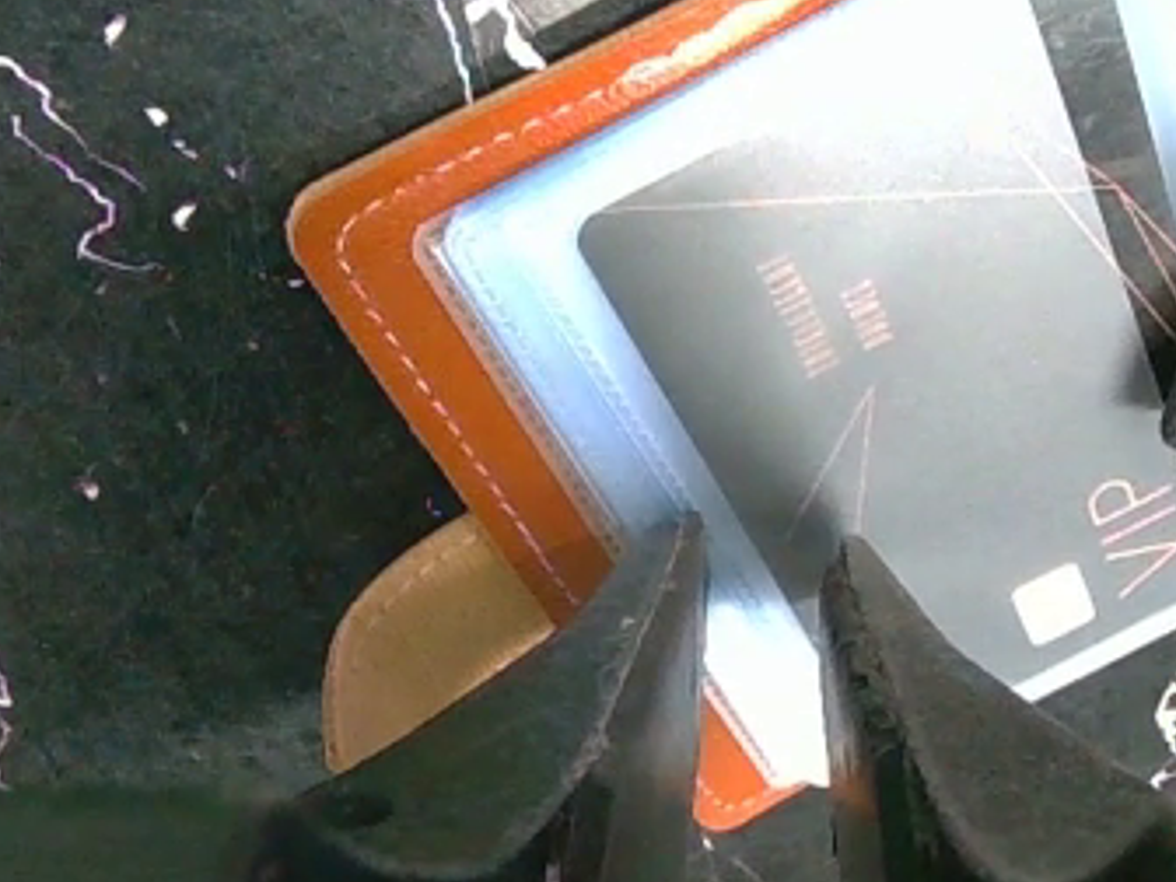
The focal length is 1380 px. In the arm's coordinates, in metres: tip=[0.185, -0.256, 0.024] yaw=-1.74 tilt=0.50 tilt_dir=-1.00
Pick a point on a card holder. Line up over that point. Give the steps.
Card holder: pixel (372, 222)
Going straight down, the gripper lands at: (753, 555)
Error right in the image ≈ -0.034 m
Error up in the image ≈ 0.044 m
Image right, in the arm's axes = (cos(yaw), sin(yaw)) = (cos(-1.74), sin(-1.74)) = (-0.168, -0.986)
Image up, in the arm's axes = (-sin(yaw), cos(yaw)) = (0.986, -0.168)
Move = error right · image right + error up · image up = -0.034 · (-0.168, -0.986) + 0.044 · (0.986, -0.168) = (0.049, 0.026) m
Target = tip + move = (0.185, -0.256) + (0.049, 0.026) = (0.234, -0.230) m
Length of the move = √(0.049² + 0.026²) = 0.055 m
Lined up before the move (within 0.02 m)? 0.055 ≥ 0.02, so no
